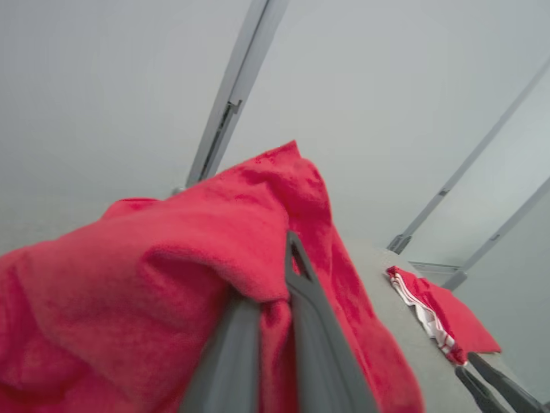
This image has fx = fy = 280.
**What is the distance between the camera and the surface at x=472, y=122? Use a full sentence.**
The estimated depth of the surface at x=472, y=122 from the camera is 98.0 centimetres.

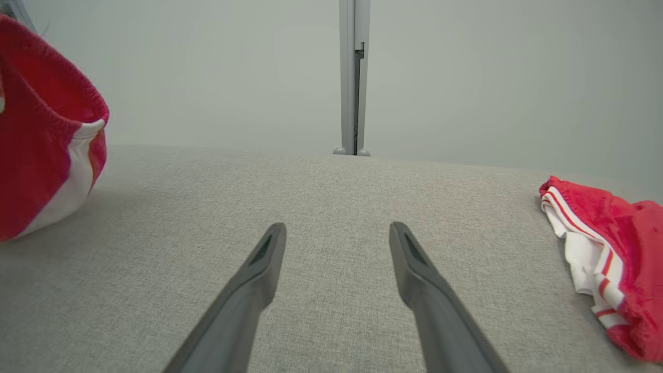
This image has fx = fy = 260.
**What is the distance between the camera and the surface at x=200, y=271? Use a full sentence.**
The estimated depth of the surface at x=200, y=271 from the camera is 20.4 centimetres.

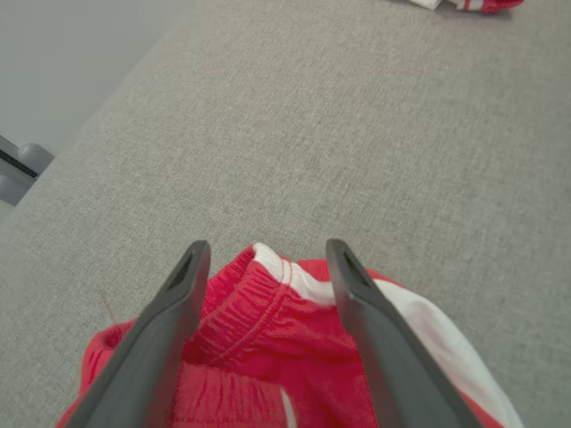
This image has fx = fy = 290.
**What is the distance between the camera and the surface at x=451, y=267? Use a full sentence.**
The estimated depth of the surface at x=451, y=267 from the camera is 14.0 centimetres.

